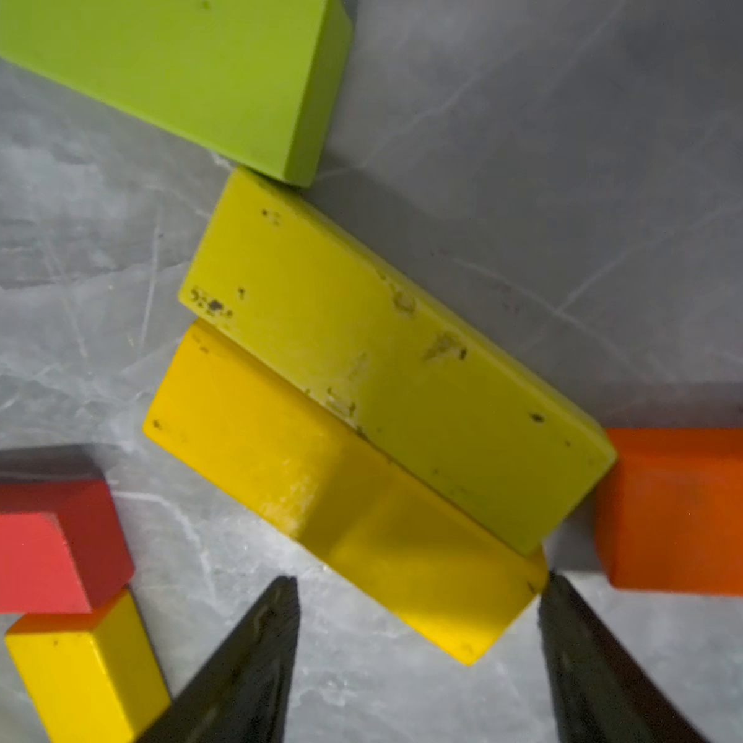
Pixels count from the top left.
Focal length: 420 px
1. Quick one: lateral offset from the jaws to the green block near x=225, y=70 (mm)? Use a full sentence.
The sideways correction needed to align the end effector with the green block near x=225, y=70 is 32 millimeters to the left.
2. Determine if the red bar near x=2, y=548 is positioned left of the end effector. Reply YES or NO.
YES
3. What is the short yellow block near x=85, y=659's position relative to the fingertips, in the tool frame (mm)? Use a full sentence.
The end effector reaches the short yellow block near x=85, y=659 with its fingertips after moving 87 millimeters to the left, 30 millimeters down and 5 millimeters forward.
4. What is the projected distance from the fingertips to the green block near x=225, y=70 along the approach direction (mm)? Use a full sentence.
Depth-wise, along the approach, the green block near x=225, y=70 lies in front of the fingers by 24 millimeters.
